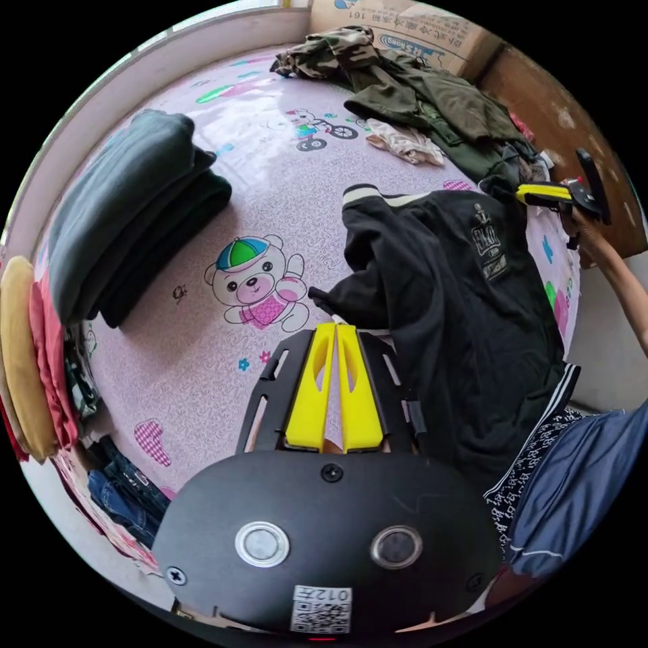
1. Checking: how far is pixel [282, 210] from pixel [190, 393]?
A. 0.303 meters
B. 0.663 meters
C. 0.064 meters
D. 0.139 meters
A. 0.303 meters
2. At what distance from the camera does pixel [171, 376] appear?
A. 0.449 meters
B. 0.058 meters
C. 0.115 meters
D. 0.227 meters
D. 0.227 meters
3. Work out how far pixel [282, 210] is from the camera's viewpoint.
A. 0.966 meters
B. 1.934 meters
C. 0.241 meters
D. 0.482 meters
C. 0.241 meters
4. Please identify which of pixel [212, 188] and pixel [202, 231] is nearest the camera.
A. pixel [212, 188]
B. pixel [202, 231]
A. pixel [212, 188]
